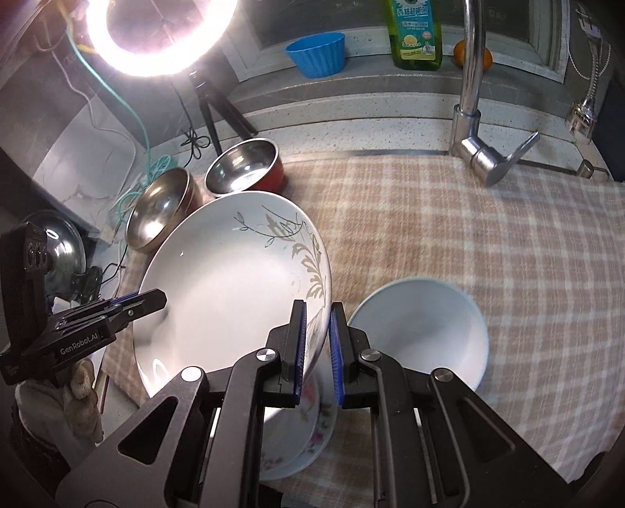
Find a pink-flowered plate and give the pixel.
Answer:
(305, 437)

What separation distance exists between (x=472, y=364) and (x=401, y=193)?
0.20m

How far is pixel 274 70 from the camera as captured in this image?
43.2 centimetres

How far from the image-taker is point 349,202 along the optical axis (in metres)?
0.28

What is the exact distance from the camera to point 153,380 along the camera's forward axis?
0.435ft

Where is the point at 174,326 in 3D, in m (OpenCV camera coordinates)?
(-0.115, 0.065, 0.167)

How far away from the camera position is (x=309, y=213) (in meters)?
0.29

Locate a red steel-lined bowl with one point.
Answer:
(246,168)

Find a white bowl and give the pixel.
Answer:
[426, 332]

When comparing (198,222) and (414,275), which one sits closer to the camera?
(198,222)

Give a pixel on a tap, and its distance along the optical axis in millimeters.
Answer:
(473, 98), 183 millimeters

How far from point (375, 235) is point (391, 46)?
12.78 inches

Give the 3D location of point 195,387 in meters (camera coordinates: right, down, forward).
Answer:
(-0.037, 0.043, 0.059)

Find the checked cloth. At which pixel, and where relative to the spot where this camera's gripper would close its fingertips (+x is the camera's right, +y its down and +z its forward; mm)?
(488, 254), offset (181, -29, 74)

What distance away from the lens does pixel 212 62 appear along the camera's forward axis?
14.78 inches

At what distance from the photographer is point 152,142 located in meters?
0.54

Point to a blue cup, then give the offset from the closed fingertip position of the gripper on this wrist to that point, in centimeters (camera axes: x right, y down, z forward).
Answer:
(318, 53), offset (0.6, -35.6, 17.3)

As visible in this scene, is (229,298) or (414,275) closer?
(229,298)

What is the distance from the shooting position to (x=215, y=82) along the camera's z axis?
15.94 inches

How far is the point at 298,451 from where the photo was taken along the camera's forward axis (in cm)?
14.5

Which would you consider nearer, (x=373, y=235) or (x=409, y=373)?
(x=409, y=373)

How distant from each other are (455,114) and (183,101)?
534mm

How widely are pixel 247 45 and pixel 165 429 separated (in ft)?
2.02
